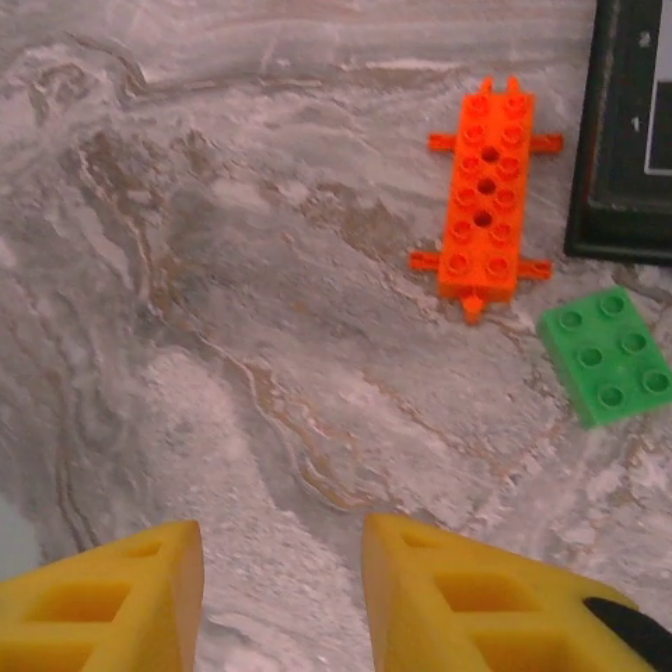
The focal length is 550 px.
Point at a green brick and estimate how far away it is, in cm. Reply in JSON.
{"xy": [612, 367], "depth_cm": 20.4}
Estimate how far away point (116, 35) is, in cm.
36.6
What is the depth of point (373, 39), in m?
0.304
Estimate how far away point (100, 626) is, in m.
0.060
